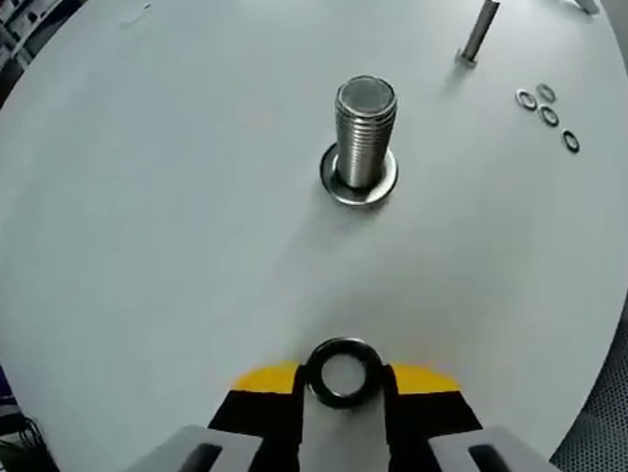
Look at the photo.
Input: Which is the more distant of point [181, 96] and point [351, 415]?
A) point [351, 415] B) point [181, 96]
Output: B
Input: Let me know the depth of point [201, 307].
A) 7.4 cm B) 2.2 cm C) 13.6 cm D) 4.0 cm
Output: C
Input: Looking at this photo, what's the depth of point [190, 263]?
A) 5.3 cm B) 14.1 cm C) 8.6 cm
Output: B
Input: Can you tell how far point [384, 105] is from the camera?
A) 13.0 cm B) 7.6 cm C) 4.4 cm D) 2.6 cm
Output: B
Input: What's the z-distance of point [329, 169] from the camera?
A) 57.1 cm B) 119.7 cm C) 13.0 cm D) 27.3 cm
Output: C
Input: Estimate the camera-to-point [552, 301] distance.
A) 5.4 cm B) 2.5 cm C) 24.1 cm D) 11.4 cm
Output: D
